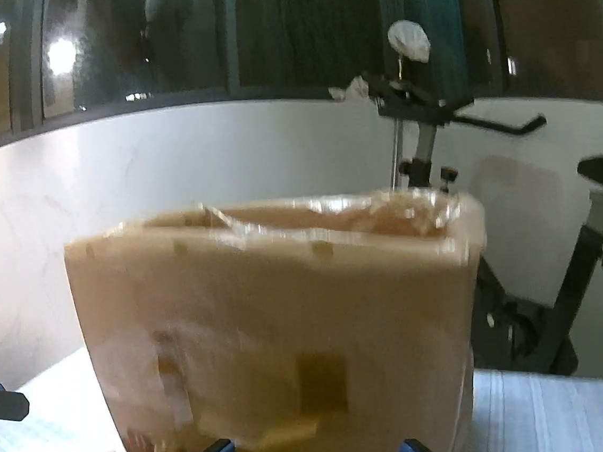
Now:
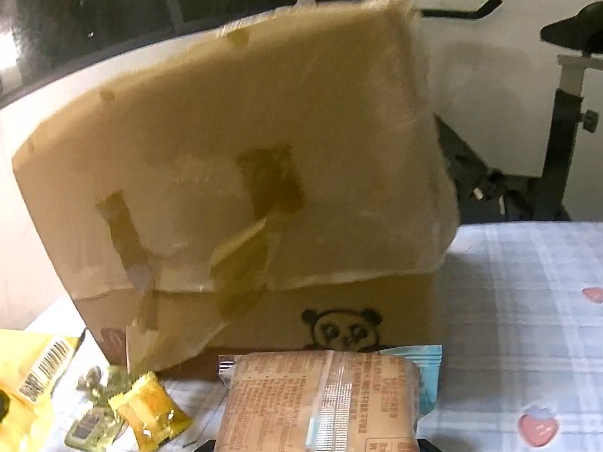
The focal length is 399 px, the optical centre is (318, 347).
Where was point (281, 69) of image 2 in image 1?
[353, 292]
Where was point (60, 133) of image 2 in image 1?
[122, 255]
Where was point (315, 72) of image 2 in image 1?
[384, 304]
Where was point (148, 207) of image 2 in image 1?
[201, 359]
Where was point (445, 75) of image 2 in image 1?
[478, 187]
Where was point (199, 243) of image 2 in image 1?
[244, 405]
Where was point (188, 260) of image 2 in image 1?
[230, 415]
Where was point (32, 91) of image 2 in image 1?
[81, 122]
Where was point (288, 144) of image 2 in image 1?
[344, 357]
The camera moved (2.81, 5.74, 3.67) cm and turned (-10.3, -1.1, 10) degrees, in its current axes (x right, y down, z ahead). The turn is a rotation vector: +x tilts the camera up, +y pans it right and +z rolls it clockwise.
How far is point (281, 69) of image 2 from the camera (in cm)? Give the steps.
Match in image 1: (353, 292)
Lens distortion: too large to triangulate
Depth by eye ≈ 13.8 cm
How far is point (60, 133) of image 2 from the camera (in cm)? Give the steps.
Match in image 1: (122, 255)
Lens distortion: too large to triangulate
Depth by eye ≈ 18.4 cm
